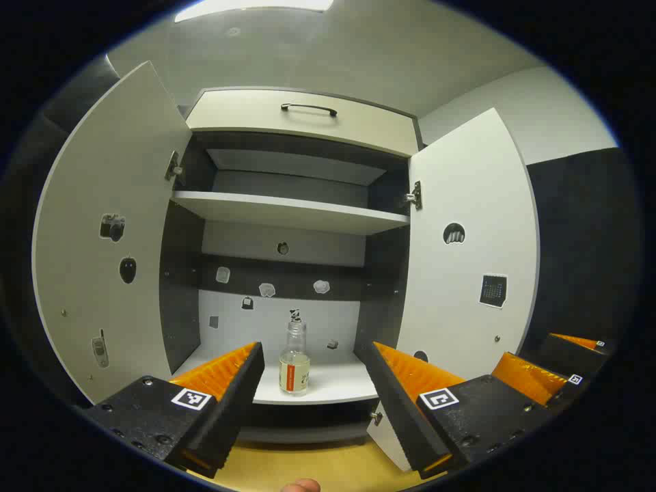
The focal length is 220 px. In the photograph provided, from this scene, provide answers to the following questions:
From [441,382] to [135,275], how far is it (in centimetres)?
34.9

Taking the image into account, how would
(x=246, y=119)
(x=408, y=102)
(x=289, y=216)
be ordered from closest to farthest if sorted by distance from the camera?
(x=246, y=119), (x=289, y=216), (x=408, y=102)

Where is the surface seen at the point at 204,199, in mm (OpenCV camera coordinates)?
(-224, -97, 346)

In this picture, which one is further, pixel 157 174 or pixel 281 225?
pixel 281 225

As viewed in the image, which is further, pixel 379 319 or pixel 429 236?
pixel 379 319

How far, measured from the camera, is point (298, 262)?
60.8cm

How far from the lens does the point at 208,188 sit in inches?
20.33

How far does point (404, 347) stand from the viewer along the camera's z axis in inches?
13.65

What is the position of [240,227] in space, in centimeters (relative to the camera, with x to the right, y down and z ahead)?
(-24.7, -5.9, 58.5)

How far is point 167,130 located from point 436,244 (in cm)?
47.3

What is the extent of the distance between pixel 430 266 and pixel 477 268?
0.333ft

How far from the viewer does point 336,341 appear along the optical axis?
0.611m

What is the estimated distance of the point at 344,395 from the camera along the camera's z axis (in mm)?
355

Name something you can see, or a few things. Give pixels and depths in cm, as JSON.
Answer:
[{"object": "bottle", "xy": [293, 360], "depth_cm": 34.5}]

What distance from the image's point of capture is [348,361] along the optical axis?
1.795ft

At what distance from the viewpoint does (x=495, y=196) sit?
8.15 inches

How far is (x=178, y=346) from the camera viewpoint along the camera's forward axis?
35.0 cm

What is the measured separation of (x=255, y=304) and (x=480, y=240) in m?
0.564
